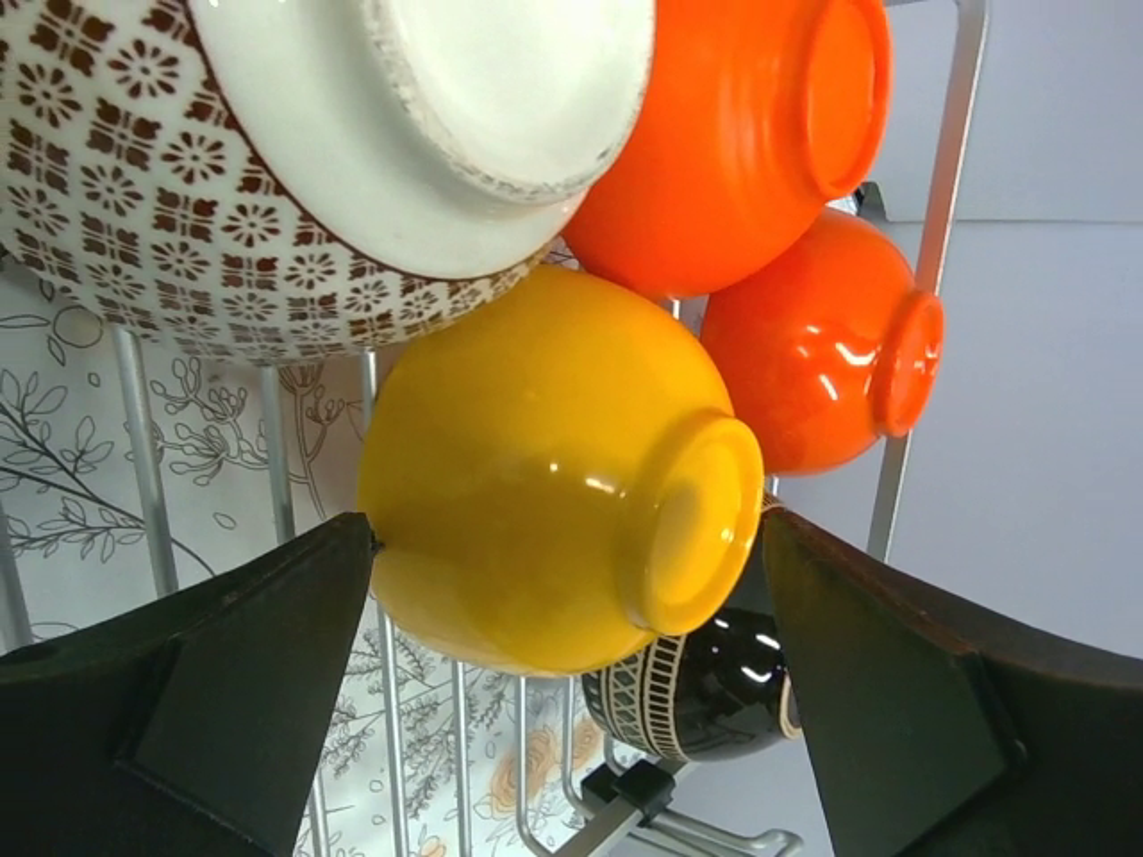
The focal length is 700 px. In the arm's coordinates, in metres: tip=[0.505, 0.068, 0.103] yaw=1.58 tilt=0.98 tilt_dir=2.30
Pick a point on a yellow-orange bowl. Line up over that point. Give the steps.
Yellow-orange bowl: pixel (538, 449)
Spot straight below the gripper: (565, 526)
Gap right in the picture ≈ -0.008 m
Gap up in the picture ≈ 0.019 m
Picture right, in the arm's axes = (cos(yaw), sin(yaw)) = (cos(1.58), sin(1.58)) = (-0.009, 1.000)
Picture up, in the arm's axes = (-sin(yaw), cos(yaw)) = (-1.000, -0.009)
Move = gap right × picture right + gap up × picture up = -0.008 × (-0.009, 1.000) + 0.019 × (-1.000, -0.009) = (-0.019, -0.008) m
Target = tip + move = (0.505, 0.068) + (-0.019, -0.008) = (0.486, 0.060) m
Length of the move = √((-0.019)² + (-0.008)²) = 0.021 m
Lined up to begin with (within 0.02 m)? 0.021 ≥ 0.02, so no
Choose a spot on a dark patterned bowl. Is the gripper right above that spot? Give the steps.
Dark patterned bowl: pixel (715, 686)
Spot straight below the gripper: (565, 526)
Gap right in the picture ≈ 0.067 m
Gap up in the picture ≈ -0.076 m
Picture right, in the arm's axes = (cos(yaw), sin(yaw)) = (cos(1.58), sin(1.58)) = (-0.009, 1.000)
Picture up, in the arm's axes = (-sin(yaw), cos(yaw)) = (-1.000, -0.009)
Move = gap right × picture right + gap up × picture up = 0.067 × (-0.009, 1.000) + (-0.076) × (-1.000, -0.009) = (0.075, 0.068) m
Target = tip + move = (0.505, 0.068) + (0.075, 0.068) = (0.580, 0.136) m
Length of the move = √(0.075² + 0.068²) = 0.101 m
Lined up (within 0.02 m)? 0.101 ≥ 0.02, so no
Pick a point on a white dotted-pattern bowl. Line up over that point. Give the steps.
White dotted-pattern bowl: pixel (216, 199)
Spot straight below the gripper: (565, 526)
Gap right in the picture ≈ -0.063 m
Gap up in the picture ≈ 0.065 m
Picture right, in the arm's axes = (cos(yaw), sin(yaw)) = (cos(1.58), sin(1.58)) = (-0.009, 1.000)
Picture up, in the arm's axes = (-sin(yaw), cos(yaw)) = (-1.000, -0.009)
Move = gap right × picture right + gap up × picture up = -0.063 × (-0.009, 1.000) + 0.065 × (-1.000, -0.009) = (-0.064, -0.064) m
Target = tip + move = (0.505, 0.068) + (-0.064, -0.064) = (0.441, 0.004) m
Length of the move = √((-0.064)² + (-0.064)²) = 0.091 m
Lined up to begin with (within 0.02 m)? 0.091 ≥ 0.02, so no
